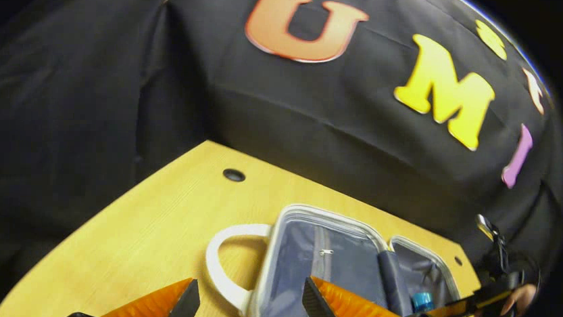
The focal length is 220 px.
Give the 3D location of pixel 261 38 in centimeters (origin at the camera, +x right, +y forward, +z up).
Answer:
(-4.1, 48.7, 36.8)

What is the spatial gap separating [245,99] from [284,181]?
26.7 centimetres

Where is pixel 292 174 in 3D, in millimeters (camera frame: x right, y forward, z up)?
(33, 609, -51)

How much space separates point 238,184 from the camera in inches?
18.04

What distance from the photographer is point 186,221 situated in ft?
0.984

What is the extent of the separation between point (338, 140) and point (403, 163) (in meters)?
0.217

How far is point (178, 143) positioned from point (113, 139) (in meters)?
0.215

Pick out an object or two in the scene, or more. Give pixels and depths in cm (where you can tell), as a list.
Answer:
- open suitcase (353,261): 28.6 cm
- white handle (213,261)

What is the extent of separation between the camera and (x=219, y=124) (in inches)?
23.08

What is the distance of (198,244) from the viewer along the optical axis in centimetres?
26.5

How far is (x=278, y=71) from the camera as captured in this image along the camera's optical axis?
517 mm

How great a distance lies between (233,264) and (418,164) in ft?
1.924

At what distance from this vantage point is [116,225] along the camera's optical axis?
22.5cm

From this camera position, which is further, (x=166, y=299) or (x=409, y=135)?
(x=409, y=135)

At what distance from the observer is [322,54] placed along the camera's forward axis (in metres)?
0.491

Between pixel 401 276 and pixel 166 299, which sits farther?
pixel 401 276

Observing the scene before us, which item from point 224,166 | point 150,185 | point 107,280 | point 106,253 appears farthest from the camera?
point 224,166

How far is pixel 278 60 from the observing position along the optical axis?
1.668 feet
